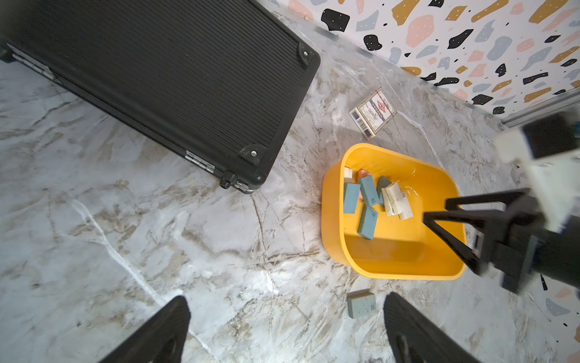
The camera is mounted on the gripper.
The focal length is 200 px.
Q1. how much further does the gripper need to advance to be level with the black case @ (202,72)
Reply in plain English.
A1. Depth-wise, along the approach, the black case @ (202,72) lies in front of the fingers by 180 millimeters.

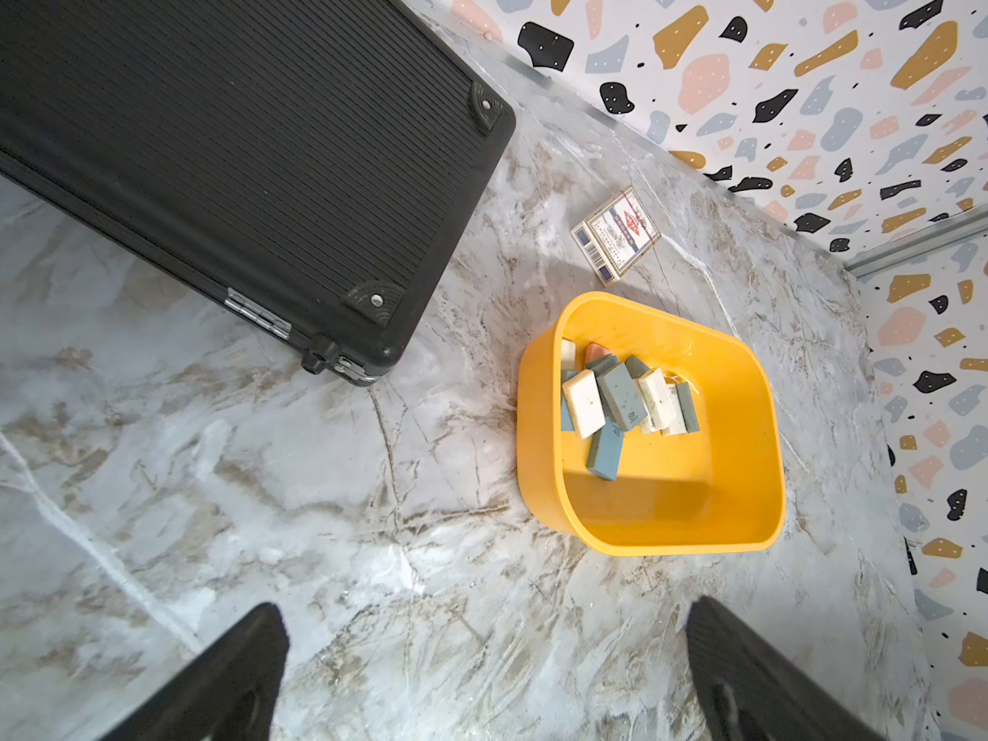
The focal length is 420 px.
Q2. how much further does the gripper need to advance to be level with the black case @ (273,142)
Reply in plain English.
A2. Depth-wise, along the approach, the black case @ (273,142) lies in front of the fingers by 171 millimeters.

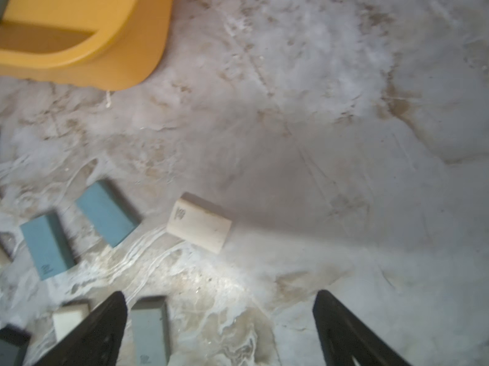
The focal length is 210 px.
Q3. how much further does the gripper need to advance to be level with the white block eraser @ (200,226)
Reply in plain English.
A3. Depth-wise, along the approach, the white block eraser @ (200,226) lies in front of the fingers by 60 millimeters.

